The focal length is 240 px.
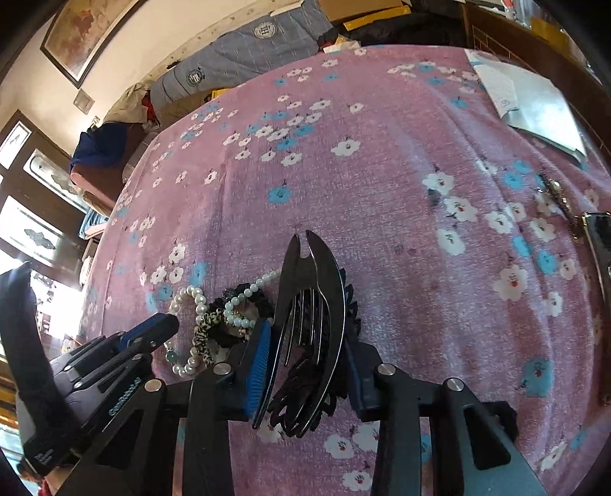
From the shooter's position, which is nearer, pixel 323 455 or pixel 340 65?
pixel 323 455

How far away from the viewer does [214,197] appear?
9.46 inches

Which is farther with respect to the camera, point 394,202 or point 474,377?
point 394,202

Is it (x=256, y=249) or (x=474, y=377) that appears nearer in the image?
(x=474, y=377)

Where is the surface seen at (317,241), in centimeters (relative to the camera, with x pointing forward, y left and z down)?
(13.0, -0.9, -1.2)

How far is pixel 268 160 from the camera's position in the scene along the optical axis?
22.9 centimetres

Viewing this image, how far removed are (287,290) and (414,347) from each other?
8.1 centimetres

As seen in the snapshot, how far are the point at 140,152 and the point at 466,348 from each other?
1.91m

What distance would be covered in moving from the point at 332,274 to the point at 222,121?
35.3 centimetres

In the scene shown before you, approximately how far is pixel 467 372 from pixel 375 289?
0.08 m

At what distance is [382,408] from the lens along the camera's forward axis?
0.06 metres

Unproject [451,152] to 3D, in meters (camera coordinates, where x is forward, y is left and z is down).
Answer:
(0.153, -0.128, -0.094)

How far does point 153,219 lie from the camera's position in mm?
286

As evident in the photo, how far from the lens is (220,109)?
360mm

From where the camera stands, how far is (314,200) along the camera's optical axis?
18.5 centimetres

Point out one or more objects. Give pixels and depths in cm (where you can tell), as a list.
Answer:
- black hair comb clip (313, 305): 11.7 cm
- pearl bracelet (191, 301)

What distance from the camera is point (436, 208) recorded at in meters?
0.14

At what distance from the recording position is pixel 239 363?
3.21 inches
